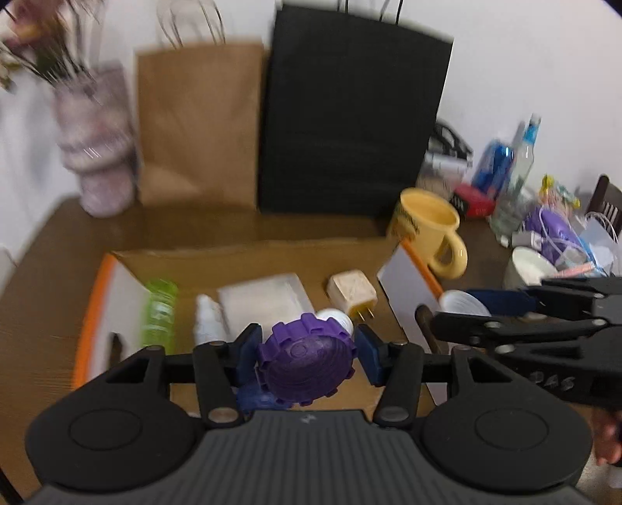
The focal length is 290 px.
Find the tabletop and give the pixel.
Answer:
(46, 241)

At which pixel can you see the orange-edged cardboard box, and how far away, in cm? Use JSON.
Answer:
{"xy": [253, 248], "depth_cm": 29.5}

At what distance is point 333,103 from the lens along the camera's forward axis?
0.36 m

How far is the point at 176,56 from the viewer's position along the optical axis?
318 mm

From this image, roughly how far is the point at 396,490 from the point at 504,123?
0.74 m

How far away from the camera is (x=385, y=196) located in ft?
1.53

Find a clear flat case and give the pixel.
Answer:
(264, 299)

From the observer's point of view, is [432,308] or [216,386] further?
[432,308]

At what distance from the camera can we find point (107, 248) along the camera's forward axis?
35.4 cm

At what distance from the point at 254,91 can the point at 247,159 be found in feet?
0.35

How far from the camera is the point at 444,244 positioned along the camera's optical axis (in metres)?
0.37

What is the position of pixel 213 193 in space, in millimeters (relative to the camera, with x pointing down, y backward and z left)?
(-106, -441, 156)

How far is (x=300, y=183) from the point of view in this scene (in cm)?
43.3

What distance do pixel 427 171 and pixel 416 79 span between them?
167 mm

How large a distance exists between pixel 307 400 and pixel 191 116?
0.41 m

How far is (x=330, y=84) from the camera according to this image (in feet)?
1.11

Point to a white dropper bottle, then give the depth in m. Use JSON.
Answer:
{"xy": [207, 320], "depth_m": 0.267}

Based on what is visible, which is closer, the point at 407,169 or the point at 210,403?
the point at 210,403

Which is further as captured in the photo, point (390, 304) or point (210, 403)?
point (390, 304)

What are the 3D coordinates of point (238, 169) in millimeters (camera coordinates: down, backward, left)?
(-139, -427, 111)

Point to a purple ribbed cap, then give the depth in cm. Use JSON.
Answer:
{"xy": [305, 363], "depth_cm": 13.0}

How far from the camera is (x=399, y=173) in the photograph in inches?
17.34
